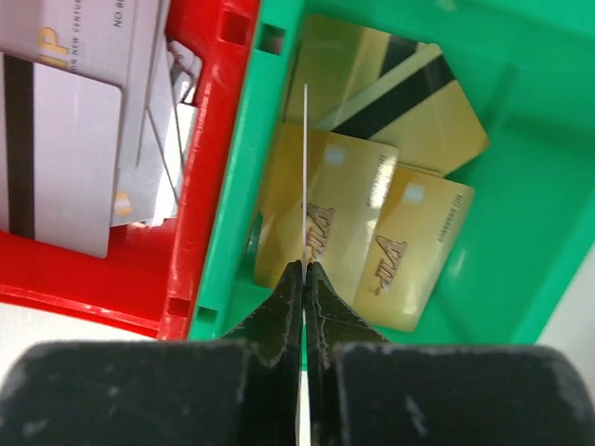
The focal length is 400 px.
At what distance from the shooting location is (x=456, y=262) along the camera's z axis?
18.8 cm

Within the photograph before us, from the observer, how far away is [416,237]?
0.650 feet

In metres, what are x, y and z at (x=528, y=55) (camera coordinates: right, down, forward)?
(0.086, -0.062, 0.146)

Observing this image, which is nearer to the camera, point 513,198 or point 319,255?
point 513,198

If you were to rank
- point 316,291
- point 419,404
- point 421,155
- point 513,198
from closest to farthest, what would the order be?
1. point 419,404
2. point 316,291
3. point 513,198
4. point 421,155

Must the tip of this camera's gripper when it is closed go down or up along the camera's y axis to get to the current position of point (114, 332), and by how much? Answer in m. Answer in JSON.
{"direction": "down", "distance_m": 0.046}

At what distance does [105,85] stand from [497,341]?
7.37 inches

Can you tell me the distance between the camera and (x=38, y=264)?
0.187 metres

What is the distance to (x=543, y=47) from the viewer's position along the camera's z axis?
0.128 meters

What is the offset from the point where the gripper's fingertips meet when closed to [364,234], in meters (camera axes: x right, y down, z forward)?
(0.031, -0.012, 0.048)

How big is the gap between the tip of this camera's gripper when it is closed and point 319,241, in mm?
48

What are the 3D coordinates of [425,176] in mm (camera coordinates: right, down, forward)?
(60, -22, 186)

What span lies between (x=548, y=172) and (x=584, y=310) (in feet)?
0.428

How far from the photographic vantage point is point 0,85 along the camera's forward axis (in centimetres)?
16.8

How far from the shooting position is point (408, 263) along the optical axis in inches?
8.03

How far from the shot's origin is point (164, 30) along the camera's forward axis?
166 mm

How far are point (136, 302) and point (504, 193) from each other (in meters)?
0.168

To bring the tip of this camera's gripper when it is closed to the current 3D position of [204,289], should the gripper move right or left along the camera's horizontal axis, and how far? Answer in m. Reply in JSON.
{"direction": "left", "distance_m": 0.033}

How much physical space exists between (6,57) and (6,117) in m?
0.024

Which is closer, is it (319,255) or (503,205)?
(503,205)

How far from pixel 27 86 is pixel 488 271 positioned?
8.10 inches

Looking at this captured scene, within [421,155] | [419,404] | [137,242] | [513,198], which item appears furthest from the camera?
[137,242]

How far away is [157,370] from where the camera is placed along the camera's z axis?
33 mm

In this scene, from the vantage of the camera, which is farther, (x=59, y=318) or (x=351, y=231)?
(x=59, y=318)

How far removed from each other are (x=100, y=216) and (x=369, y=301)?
141 millimetres

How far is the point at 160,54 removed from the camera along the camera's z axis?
0.554 feet

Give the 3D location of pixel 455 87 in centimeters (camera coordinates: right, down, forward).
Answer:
(6.8, -5.9, 17.2)
